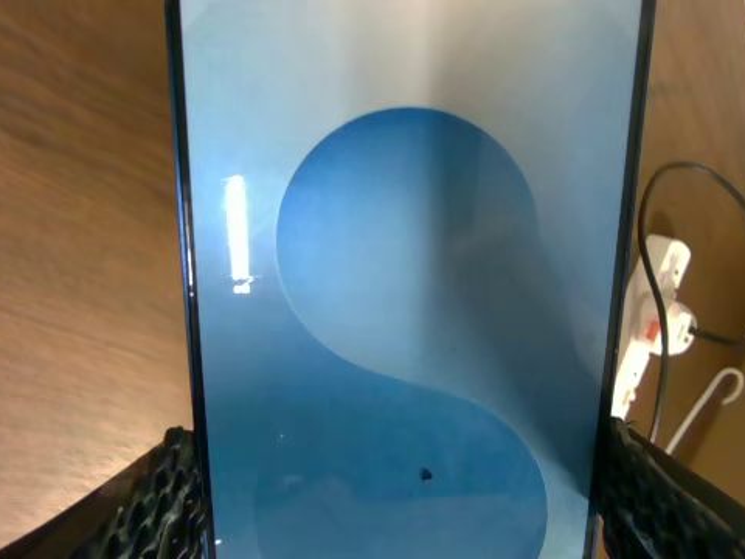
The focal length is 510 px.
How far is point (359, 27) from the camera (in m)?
0.077
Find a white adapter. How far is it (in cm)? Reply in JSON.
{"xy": [666, 249], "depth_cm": 47.4}
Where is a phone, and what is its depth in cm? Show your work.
Location: (408, 131)
Opposite edges: (183, 279), (624, 279)
Size in the image = 624 − 183 = 441 px
Real size ≈ 7.6 cm
Depth = focal length × real size ÷ size in the image = 510 × 7.6 ÷ 441 = 8.8 cm
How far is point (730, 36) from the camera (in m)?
0.467
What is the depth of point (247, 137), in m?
0.077
